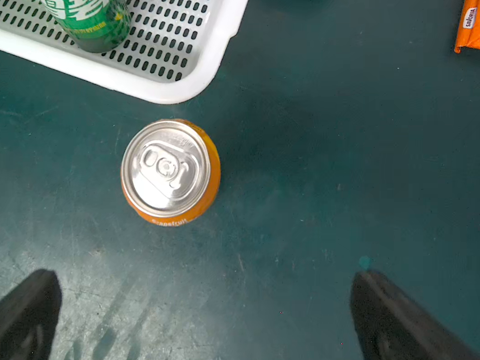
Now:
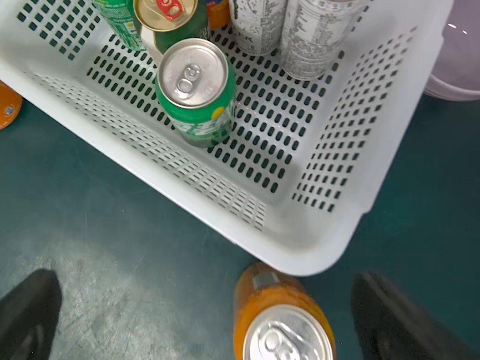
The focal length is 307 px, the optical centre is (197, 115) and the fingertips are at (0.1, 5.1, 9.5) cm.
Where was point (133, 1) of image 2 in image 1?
out of view
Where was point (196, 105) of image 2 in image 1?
out of view
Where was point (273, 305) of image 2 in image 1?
[149, 127]
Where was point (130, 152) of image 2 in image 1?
[18, 39]
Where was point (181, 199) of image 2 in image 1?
[74, 68]
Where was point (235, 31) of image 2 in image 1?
out of view
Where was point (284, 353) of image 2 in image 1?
[163, 165]
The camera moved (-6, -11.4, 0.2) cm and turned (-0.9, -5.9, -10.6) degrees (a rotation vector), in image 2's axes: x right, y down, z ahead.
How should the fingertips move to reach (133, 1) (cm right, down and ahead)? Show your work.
Match in image 1: out of view, so can't triangulate
Depth ≈ 25.7 cm
Right of the camera ≈ -5.5 cm
Down from the camera ≈ -8.9 cm
From the fingertips = (right, down, depth) − fingertips = (-5.5, -8.9, 25.7) − (0.1, 5.1, 9.5) = (-5.6, -14.0, 16.2) cm
Is that point where the fingertips would close? no
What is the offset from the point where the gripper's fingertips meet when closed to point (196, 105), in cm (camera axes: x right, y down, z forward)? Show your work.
Match in image 1: out of view, so can't triangulate
Depth ≈ 23.0 cm
Right of the camera = (x − centre x) × depth ÷ focal length = (196 − 197) × 23.0 ÷ 307 = -0.1 cm
Down from the camera = (y − centre y) × depth ÷ focal length = (105 − 115) × 23.0 ÷ 307 = -0.7 cm
From the fingertips = (right, down, depth) − fingertips = (-0.1, -0.7, 23.0) − (0.1, 5.1, 9.5) = (-0.2, -5.8, 13.5) cm
Is that point where the fingertips would close? no
